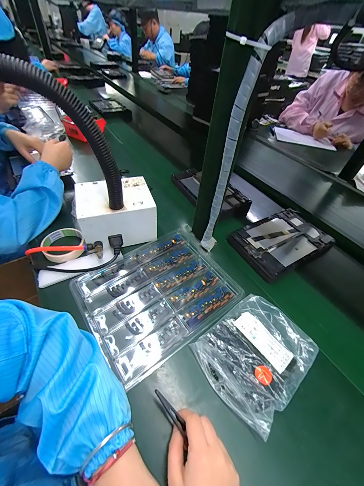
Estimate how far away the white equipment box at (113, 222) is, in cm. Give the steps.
Edge pixels: (74, 212), (156, 212)
Actual size ≈ 18.7 cm
Apparent size = 156 − 74 = 82 px
Focal length ≈ 210 px
Depth = focal length × actual size ÷ apparent size = 210 × 18.7 ÷ 82 = 47.9 cm
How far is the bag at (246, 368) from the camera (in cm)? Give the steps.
Edge pixels: (210, 328), (290, 402)
Actual size ≈ 17.7 cm
Apparent size = √((290 − 210)² + (402 − 328)²) = 109 px
Depth = focal length × actual size ÷ apparent size = 210 × 17.7 ÷ 109 = 34.1 cm
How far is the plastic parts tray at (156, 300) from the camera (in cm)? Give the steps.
Edge pixels: (108, 364), (225, 273)
Actual size ≈ 29.3 cm
Apparent size = √((225 − 108)² + (364 − 273)²) = 148 px
Depth = focal length × actual size ÷ apparent size = 210 × 29.3 ÷ 148 = 41.6 cm
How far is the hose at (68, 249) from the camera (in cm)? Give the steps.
Edge pixels: (25, 254), (102, 247)
Actual size ≈ 16.4 cm
Apparent size = √((102 − 25)² + (254 − 247)²) = 77 px
Depth = focal length × actual size ÷ apparent size = 210 × 16.4 ÷ 77 = 44.7 cm
